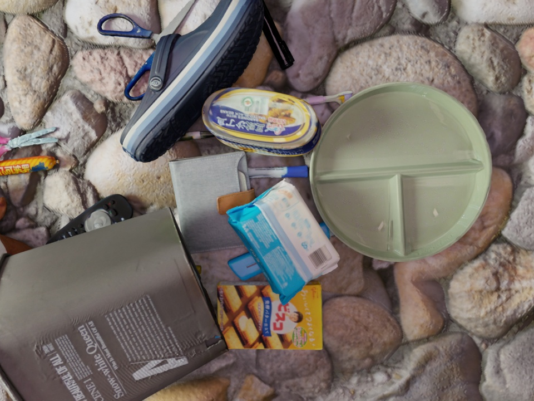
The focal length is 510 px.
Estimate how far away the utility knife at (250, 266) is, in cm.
68.7
